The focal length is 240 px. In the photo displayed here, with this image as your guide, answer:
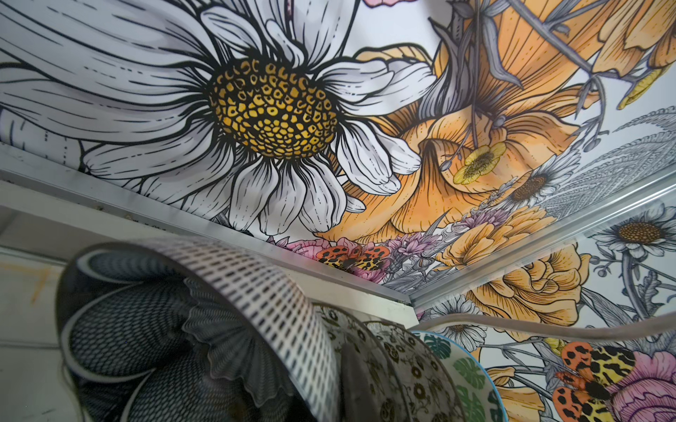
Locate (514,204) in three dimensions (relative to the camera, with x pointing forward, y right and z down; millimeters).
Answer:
(401, 312, -30)

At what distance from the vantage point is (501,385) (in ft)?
1.614

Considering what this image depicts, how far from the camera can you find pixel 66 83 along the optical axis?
0.153m

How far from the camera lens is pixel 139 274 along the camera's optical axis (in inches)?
3.51

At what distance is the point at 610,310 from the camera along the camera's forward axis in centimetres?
42.9

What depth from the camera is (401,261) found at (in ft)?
1.557

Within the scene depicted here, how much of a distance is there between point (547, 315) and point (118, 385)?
663mm

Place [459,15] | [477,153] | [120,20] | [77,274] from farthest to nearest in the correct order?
[477,153]
[459,15]
[120,20]
[77,274]

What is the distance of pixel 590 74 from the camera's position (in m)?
0.241

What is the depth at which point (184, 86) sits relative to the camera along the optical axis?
168 millimetres

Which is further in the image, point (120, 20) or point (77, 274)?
point (120, 20)

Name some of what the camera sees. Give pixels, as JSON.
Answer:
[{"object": "dark mesh-patterned bowl", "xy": [175, 328]}]

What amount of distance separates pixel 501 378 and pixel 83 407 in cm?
65.3

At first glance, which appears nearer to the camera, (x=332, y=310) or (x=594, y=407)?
(x=332, y=310)

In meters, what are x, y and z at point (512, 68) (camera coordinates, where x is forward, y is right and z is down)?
(0.215, 0.165, -0.133)

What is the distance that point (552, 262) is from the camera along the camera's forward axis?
49.9cm

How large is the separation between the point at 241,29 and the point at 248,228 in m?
0.197

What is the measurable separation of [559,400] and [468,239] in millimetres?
313
